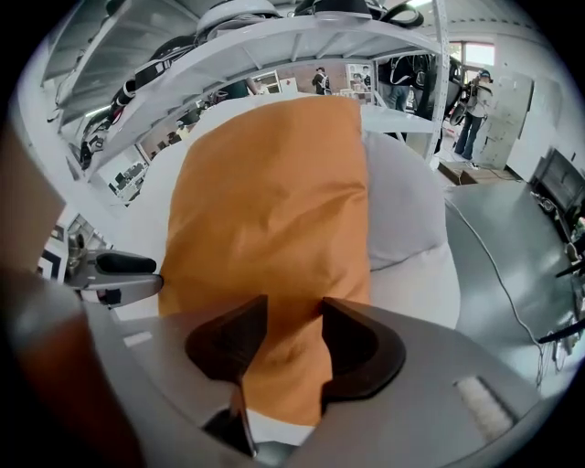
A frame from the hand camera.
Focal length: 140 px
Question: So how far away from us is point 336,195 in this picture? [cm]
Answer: 13.6

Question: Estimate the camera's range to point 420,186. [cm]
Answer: 17.0

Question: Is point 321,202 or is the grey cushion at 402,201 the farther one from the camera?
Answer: grey cushion at 402,201

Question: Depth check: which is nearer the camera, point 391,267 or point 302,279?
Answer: point 302,279

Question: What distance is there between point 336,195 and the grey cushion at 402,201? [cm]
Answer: 12.9

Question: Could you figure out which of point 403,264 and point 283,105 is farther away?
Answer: point 403,264

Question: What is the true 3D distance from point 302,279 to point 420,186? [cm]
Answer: 22.9

